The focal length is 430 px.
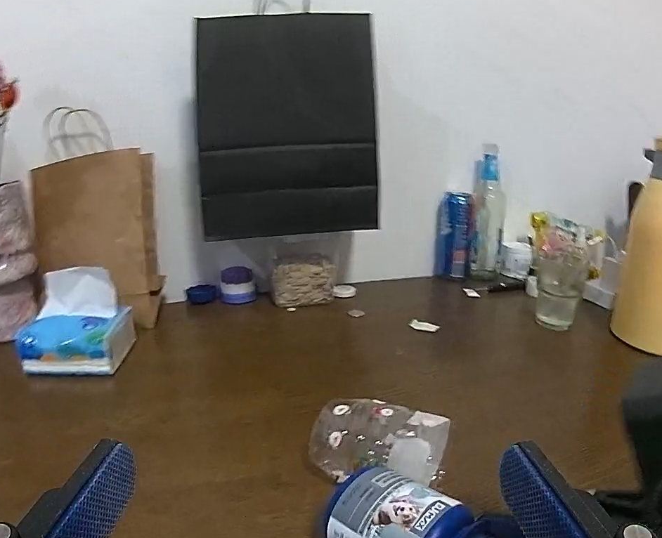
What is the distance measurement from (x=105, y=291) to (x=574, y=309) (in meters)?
0.667

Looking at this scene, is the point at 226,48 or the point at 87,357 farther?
the point at 226,48

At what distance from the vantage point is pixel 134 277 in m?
0.587

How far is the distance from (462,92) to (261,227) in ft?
1.574

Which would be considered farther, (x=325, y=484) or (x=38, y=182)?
(x=38, y=182)

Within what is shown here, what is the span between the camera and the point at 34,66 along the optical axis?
53.3 cm

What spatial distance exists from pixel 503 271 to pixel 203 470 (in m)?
0.708

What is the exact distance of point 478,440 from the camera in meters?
0.357

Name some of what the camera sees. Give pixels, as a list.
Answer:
- glass [559, 299]

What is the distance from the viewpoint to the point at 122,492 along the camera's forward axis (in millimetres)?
91

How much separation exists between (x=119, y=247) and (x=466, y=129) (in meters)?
0.653

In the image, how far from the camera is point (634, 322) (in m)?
0.520

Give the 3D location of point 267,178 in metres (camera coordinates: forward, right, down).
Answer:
(0.587, -0.087, -0.126)

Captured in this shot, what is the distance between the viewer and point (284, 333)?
0.583 meters

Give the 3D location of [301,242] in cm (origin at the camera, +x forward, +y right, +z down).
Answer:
(66.7, -4.5, -4.1)

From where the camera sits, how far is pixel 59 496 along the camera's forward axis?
0.070m

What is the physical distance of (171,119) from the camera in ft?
2.081
